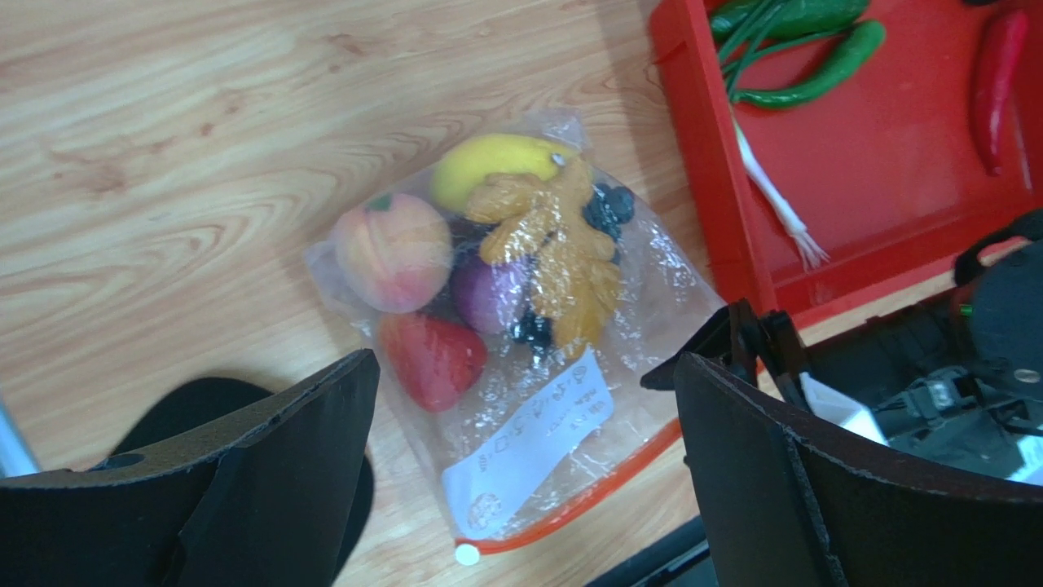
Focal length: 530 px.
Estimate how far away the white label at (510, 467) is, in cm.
34.5
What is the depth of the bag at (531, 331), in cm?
35.3
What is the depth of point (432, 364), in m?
0.329
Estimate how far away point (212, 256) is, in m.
0.359
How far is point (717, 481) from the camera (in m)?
0.115
